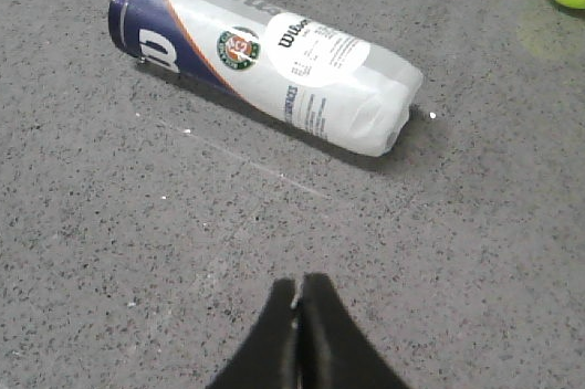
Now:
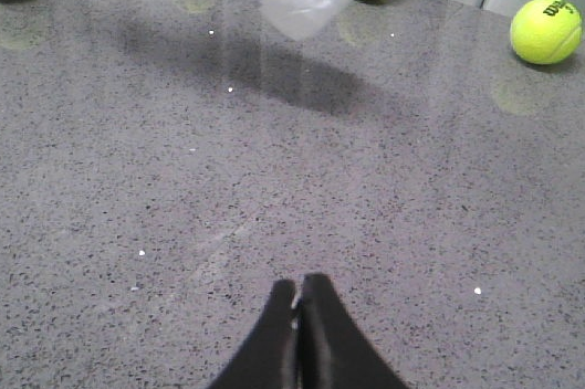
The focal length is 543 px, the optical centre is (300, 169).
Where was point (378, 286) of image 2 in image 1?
[381, 298]
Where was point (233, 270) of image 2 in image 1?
[233, 281]
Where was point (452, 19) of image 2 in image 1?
out of view
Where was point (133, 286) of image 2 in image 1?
[130, 302]
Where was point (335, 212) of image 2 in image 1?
[340, 209]
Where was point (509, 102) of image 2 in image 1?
[535, 59]
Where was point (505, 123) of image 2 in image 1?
[529, 88]
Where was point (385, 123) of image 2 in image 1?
hidden
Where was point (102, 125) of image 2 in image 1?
[89, 99]
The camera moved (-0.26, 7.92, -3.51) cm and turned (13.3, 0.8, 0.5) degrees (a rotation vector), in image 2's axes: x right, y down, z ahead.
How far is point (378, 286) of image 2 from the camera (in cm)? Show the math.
In image 1: (381, 298)
Lens distortion: small
Corrected for the turn = (381, 298) rotated by (-13.3, -0.8, -0.5) degrees = (382, 440)
Shift in y = 440 - 286 = 154 px
Pixels from centre = 440 - 169 = 271 px
Depth = (focal length × move down - pixels from centre × move ahead) / shift = (543 × 7.92 - 271 × (-3.51)) / 154 = (4300.56 - (-951.21)) / 154 = 5251.77 / 154 = 34.1 cm
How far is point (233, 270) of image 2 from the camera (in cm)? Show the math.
In image 1: (233, 281)
Lens distortion: small
Corrected for the turn = (233, 281) rotated by (-13.3, -0.8, -0.5) degrees = (221, 423)
Shift in y = 423 - 270 = 153 px
Pixels from centre = 423 - 169 = 254 px
Depth = (focal length × move down - pixels from centre × move ahead) / shift = (543 × 7.92 - 254 × (-3.51)) / 153 = (4300.56 - (-891.54)) / 153 = 5192.1 / 153 = 33.9 cm
